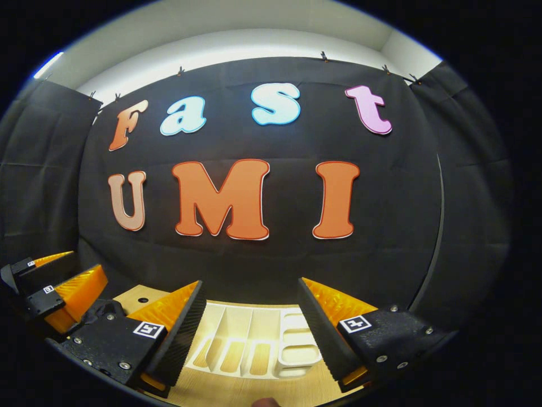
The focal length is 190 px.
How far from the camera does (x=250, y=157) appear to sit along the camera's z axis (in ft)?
1.856

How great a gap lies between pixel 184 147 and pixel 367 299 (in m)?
1.041

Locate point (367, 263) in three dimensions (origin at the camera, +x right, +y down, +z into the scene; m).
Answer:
(0.380, 0.252, 0.587)

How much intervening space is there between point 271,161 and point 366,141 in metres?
0.354

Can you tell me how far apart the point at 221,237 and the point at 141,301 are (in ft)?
1.855

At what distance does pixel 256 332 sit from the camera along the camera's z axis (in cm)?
40.5

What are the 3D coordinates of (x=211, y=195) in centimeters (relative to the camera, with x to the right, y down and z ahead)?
(-19.7, -3.2, 57.6)

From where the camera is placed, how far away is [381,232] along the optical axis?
56.9 cm

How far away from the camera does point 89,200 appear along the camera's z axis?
0.618 m

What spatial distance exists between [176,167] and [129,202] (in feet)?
0.999

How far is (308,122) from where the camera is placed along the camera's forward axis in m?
0.551

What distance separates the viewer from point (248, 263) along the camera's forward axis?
60.8 cm

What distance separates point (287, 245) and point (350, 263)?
0.842ft

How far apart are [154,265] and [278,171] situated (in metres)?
0.695

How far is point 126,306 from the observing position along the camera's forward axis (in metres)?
0.479

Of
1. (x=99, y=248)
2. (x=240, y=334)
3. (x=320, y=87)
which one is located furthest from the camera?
(x=99, y=248)

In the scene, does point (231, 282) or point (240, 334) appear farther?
point (231, 282)

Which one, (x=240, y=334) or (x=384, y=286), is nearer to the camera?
(x=240, y=334)

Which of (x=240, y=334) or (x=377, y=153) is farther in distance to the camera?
(x=377, y=153)

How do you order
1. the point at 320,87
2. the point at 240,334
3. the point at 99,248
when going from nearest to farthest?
the point at 240,334 → the point at 320,87 → the point at 99,248

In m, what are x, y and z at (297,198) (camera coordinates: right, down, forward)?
(0.083, -0.017, 0.566)

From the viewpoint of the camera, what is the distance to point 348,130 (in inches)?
21.44

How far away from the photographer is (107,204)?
61.6cm
